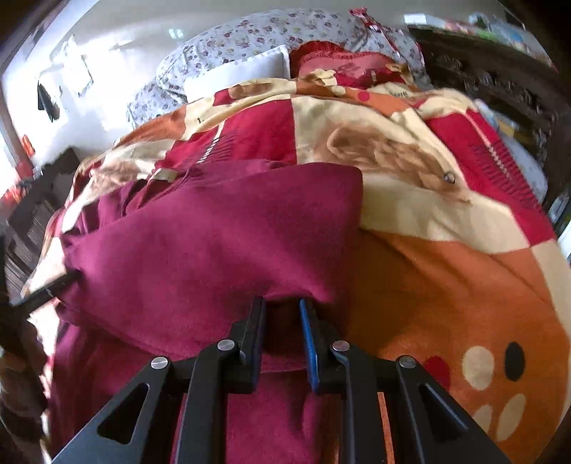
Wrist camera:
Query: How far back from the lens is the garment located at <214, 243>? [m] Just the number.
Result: 0.128
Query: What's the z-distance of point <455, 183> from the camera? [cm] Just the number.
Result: 22.1
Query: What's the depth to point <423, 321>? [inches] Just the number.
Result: 4.8
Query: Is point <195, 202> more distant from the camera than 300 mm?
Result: no
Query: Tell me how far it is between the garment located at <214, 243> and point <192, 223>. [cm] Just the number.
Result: 2.4
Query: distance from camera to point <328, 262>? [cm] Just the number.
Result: 11.2
